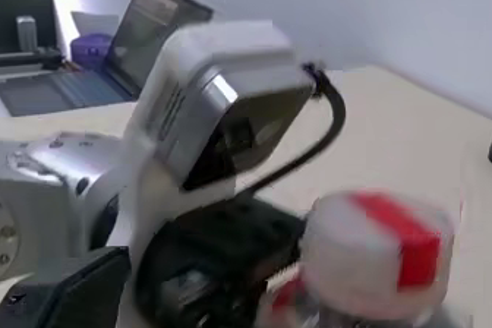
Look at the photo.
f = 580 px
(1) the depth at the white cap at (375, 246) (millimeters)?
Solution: Looks like 140 millimeters.
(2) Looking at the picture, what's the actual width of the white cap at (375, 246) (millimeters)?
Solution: I'd estimate 38 millimeters.
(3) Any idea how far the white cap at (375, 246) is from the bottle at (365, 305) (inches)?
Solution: It comes to 0.7 inches.
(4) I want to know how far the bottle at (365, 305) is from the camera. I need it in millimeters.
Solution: I'd say 146 millimeters.
